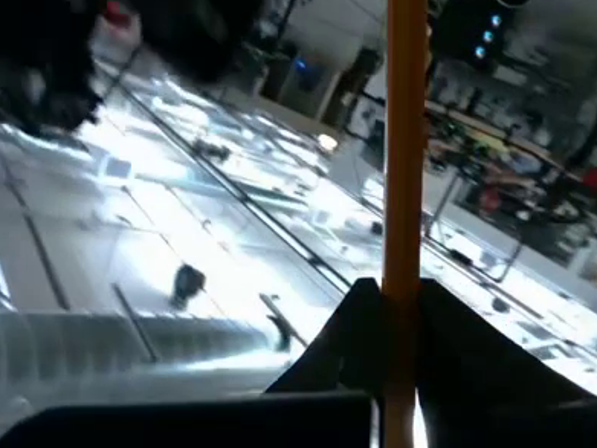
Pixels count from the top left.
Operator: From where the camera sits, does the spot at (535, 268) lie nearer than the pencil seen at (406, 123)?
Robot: No.
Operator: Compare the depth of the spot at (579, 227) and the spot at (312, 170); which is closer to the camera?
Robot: The spot at (579, 227).
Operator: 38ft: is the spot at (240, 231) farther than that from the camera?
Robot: No.
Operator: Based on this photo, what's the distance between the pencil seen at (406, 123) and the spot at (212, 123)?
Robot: 20.5ft.
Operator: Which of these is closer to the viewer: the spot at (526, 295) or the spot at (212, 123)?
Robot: The spot at (526, 295).
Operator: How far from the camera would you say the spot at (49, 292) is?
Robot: 11.7ft.
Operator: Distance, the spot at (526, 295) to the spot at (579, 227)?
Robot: 2.5ft.
